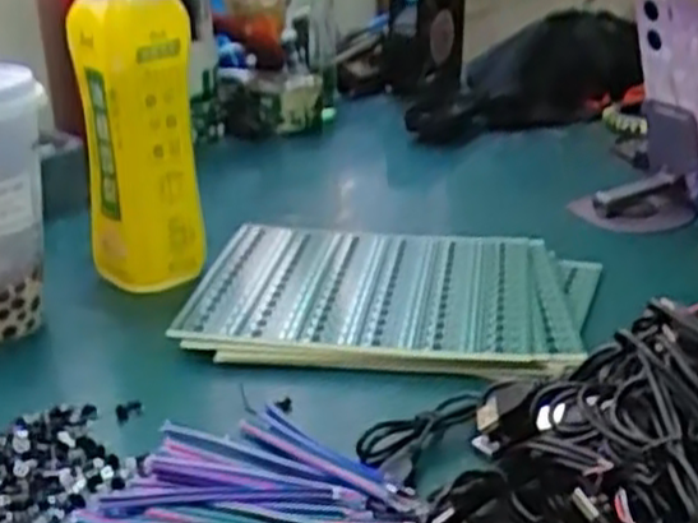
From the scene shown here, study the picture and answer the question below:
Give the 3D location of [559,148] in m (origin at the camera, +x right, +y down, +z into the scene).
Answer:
(0.206, -0.111, 0.938)

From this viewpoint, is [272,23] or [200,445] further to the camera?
[272,23]

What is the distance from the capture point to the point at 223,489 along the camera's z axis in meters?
0.40

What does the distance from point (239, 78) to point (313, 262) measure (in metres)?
0.44

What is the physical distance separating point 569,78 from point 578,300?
50.3cm

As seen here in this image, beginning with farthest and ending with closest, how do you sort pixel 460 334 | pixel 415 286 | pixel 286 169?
pixel 286 169 → pixel 415 286 → pixel 460 334

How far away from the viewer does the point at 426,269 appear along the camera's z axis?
0.59 metres

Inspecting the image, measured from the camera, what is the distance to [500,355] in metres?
0.50

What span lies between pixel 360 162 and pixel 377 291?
383mm

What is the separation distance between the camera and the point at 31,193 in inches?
20.43

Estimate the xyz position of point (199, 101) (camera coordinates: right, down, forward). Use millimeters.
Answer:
(-138, -148, 883)

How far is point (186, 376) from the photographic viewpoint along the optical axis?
50.6cm

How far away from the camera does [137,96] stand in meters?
0.54

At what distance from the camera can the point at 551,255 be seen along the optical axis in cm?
62.6

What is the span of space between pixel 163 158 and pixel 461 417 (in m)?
0.25

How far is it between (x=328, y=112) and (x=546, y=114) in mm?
226

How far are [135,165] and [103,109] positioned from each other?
0.04m

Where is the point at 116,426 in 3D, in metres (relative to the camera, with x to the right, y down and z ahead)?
(-0.112, 0.080, 0.461)

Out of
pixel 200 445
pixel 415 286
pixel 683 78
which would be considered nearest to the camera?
pixel 200 445

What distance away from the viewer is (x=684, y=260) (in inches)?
25.18

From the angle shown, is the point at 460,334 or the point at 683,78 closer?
the point at 460,334

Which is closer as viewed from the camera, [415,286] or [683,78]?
[415,286]

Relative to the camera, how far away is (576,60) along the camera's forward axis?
1021mm
